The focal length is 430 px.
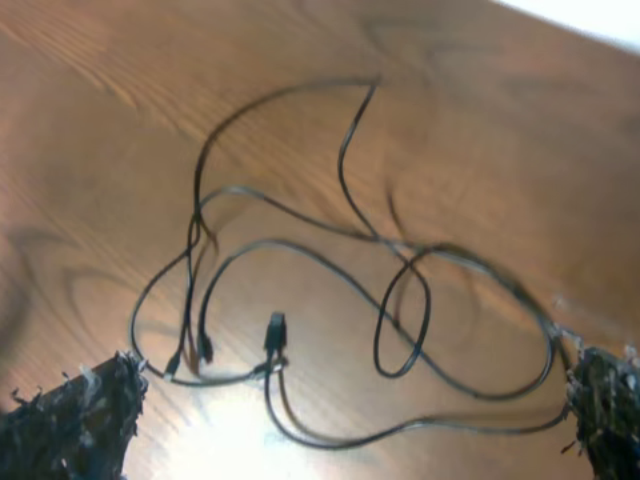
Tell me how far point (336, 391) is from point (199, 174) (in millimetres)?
300

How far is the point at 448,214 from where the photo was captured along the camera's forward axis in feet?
1.51

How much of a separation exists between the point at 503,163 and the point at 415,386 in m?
0.26

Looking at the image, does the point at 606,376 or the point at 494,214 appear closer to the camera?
the point at 606,376

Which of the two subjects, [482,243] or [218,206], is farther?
[218,206]

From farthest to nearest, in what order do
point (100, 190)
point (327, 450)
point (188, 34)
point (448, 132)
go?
point (188, 34) → point (100, 190) → point (448, 132) → point (327, 450)

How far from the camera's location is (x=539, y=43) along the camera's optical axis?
0.50m

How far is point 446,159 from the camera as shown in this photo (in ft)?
1.57

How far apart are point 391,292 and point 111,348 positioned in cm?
31.5

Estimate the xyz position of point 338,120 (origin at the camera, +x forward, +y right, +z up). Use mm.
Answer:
(518, 22, 143)

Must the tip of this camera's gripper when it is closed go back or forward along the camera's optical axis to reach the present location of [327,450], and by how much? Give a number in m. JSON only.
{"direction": "forward", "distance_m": 0.324}

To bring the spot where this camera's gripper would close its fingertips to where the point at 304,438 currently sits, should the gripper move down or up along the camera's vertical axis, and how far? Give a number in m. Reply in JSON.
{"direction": "down", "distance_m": 0.160}

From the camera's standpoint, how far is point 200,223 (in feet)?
1.69

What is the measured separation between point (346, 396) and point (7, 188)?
50.9cm

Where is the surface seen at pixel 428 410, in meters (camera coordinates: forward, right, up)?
(0.411, 0.105, -0.164)

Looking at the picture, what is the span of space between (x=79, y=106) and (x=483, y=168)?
0.53m

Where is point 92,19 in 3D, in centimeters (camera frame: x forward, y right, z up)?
(64.1, -32.9, 32.0)

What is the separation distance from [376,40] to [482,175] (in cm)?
22.3

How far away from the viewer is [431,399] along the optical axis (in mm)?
414

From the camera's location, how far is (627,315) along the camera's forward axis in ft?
1.31

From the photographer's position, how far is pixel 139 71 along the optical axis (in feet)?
1.96

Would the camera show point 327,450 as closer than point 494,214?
Yes

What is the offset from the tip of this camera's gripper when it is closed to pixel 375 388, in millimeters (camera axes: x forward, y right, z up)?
(332, 50, -113)

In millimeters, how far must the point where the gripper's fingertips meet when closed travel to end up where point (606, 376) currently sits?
52

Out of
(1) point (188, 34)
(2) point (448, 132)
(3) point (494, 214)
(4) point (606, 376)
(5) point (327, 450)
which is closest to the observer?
(4) point (606, 376)

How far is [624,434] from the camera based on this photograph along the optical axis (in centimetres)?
7.5

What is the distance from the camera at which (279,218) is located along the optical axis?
497 millimetres
